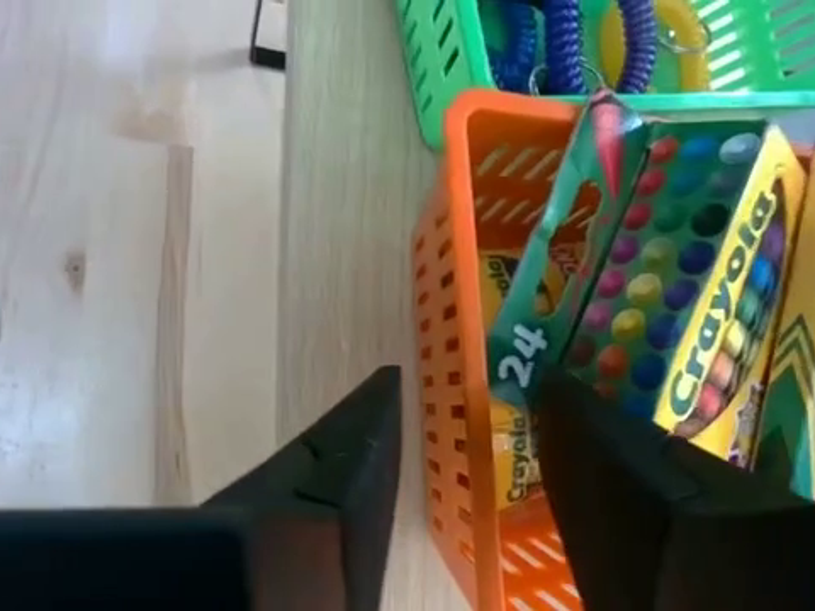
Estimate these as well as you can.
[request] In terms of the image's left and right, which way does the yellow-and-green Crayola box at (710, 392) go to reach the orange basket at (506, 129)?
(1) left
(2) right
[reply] 1
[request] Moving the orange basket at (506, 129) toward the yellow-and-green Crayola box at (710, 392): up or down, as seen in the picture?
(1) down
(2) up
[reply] 1
